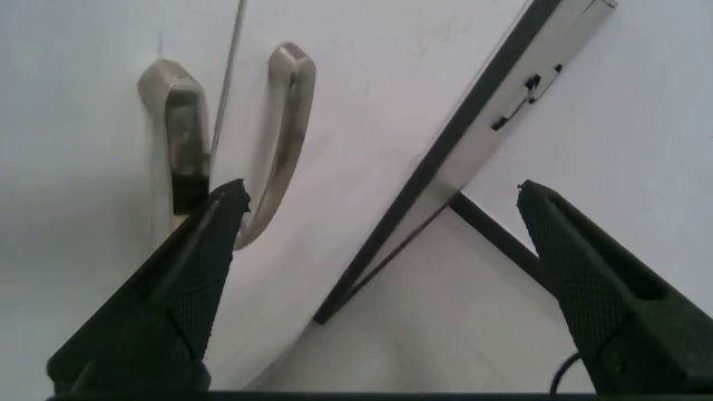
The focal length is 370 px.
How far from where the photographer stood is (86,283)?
0.145m

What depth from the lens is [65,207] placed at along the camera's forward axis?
0.120 meters

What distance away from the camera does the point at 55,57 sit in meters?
0.098

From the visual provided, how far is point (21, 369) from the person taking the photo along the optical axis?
144mm

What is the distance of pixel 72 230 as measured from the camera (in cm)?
12.7

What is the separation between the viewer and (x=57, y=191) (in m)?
0.116

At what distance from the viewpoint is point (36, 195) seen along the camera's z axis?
11.1 centimetres
